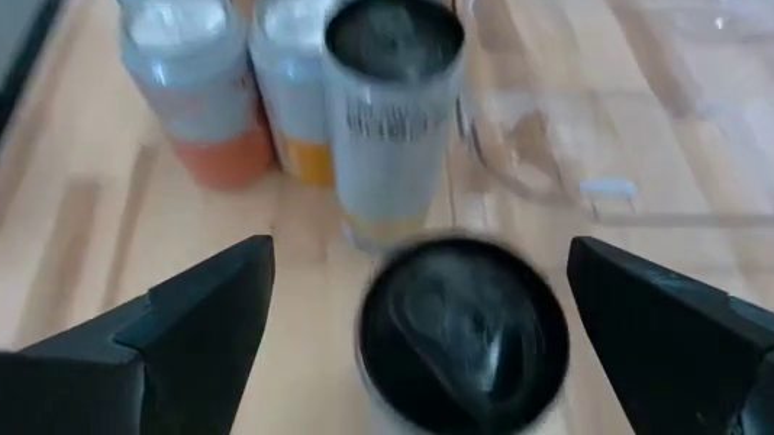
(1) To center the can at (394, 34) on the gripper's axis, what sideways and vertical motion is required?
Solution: Left 0.4 centimeters, up 4.4 centimeters.
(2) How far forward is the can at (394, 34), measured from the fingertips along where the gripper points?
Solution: ~8.8 centimeters.
